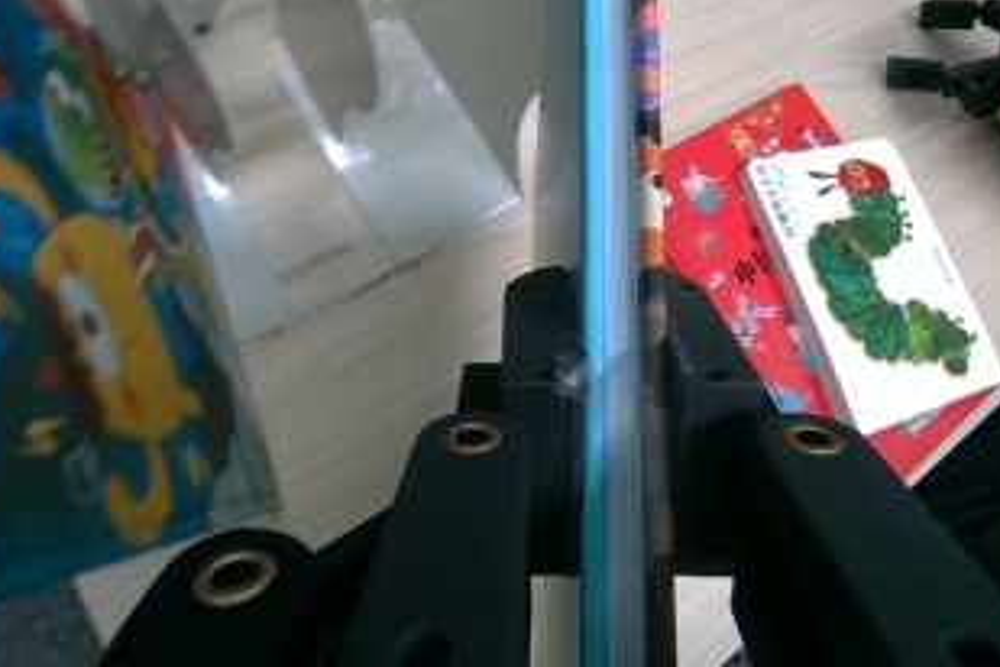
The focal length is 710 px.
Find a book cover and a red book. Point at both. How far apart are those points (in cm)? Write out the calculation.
Book cover: pixel (878, 296), depth ≈ 43.9 cm
Red book: pixel (716, 250), depth ≈ 43.1 cm
Gap across the image ≈ 10.8 cm
Depth gap = 43.9 - 43.1 = 0.8 cm
Total distance = √(gap across the image² + depth gap²) = √(10.8² + 0.8²) = 10.8 cm
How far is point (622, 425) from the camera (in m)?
0.080
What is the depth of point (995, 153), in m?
0.551
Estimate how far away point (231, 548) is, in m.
0.060
